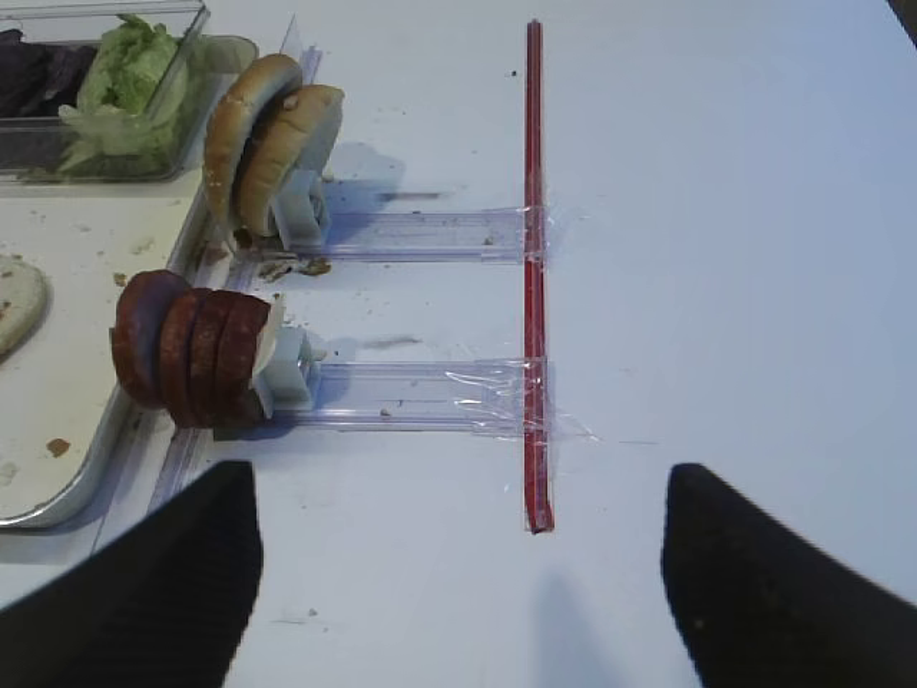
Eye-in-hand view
Query: What depth does the camera see the spot seen at [185, 356] at in inches? Round it. Reply in plain English.
Result: The distance from the camera to the spot seen at [185, 356] comes out to 12 inches.
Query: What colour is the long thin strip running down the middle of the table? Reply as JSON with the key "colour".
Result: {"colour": "red"}
Query: After going 10 inches forward, am I still short of the tray seen at [86, 475]?
Result: Nope
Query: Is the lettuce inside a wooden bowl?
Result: No, it's in a clear plastic container.
Query: State whether the tray seen at [86, 475] appears left or right of the gripper. Reply in plain English.
Result: Relative to my fingers, the tray seen at [86, 475] is on my left.
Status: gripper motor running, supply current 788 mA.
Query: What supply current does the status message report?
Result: 788 mA
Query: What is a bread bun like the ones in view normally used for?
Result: It is normally used to hold a filling and make a burger or sandwich.
Query: teleop check: sideways distance from claw to the spot seen at [185, 356] in inches? Round it. Reply in plain English.
Result: The side offset from the fingertips to the spot seen at [185, 356] works out to 5 inches to the left.
